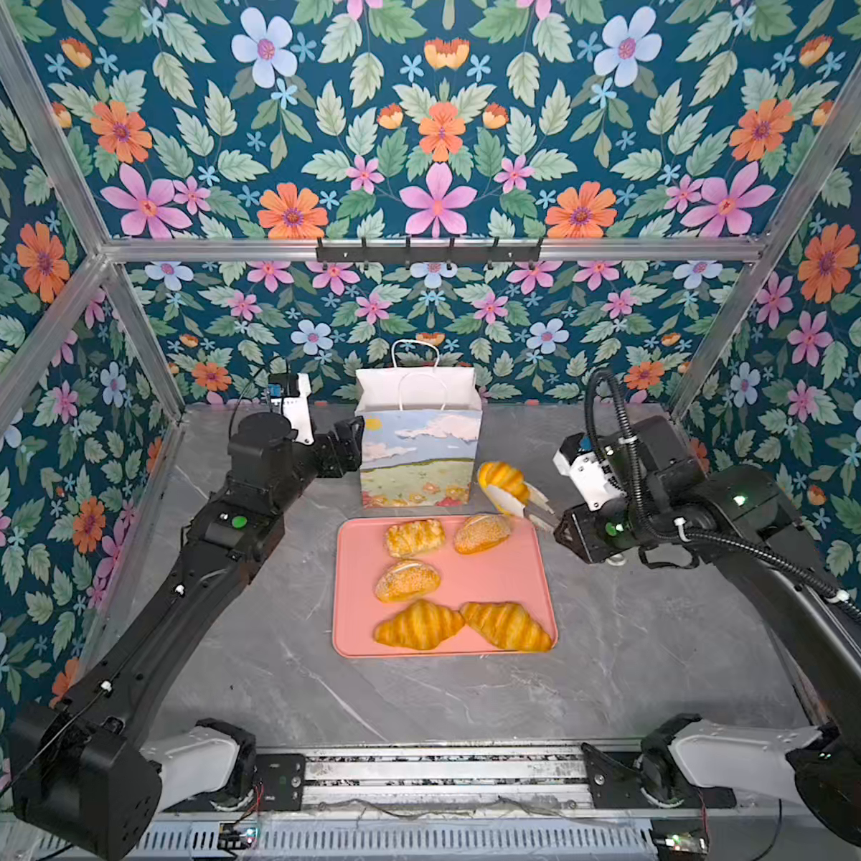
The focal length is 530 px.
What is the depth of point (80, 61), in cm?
74.1
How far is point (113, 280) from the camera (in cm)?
97.8
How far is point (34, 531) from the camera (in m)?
0.82
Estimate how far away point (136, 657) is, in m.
0.44
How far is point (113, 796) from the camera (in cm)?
40.1
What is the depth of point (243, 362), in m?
1.18
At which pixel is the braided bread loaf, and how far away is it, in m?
(405, 539), 0.963 m
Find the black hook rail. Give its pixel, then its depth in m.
(408, 252), 0.923 m
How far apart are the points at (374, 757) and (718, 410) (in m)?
0.97
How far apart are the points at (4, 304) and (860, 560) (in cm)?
131.5
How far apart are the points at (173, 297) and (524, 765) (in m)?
1.03
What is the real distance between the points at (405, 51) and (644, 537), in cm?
71.0
